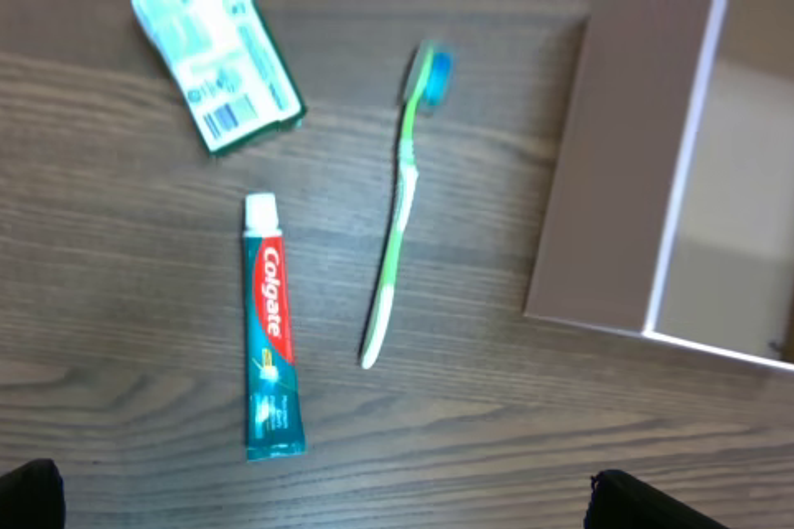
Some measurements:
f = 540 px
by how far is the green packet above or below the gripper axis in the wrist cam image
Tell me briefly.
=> Just 5.9 cm up.
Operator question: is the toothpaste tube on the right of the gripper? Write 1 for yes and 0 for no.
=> 0
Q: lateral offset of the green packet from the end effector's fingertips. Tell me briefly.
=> 5.6 cm left to line up with the green packet.
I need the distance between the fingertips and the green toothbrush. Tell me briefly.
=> Around 23.1 cm to the green toothbrush.
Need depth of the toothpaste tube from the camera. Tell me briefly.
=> Looks like 28.6 cm.
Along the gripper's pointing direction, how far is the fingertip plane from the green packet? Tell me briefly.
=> About 22.1 cm along the axis.
